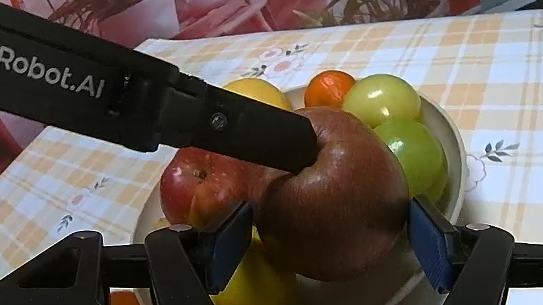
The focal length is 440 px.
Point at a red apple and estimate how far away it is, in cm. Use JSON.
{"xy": [331, 220], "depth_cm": 12.3}
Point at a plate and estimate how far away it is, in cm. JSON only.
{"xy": [360, 301], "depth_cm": 17.6}
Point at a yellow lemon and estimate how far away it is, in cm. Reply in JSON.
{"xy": [260, 296], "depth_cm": 15.3}
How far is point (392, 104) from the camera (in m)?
0.229
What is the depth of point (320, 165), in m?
0.127
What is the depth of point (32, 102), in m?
0.068
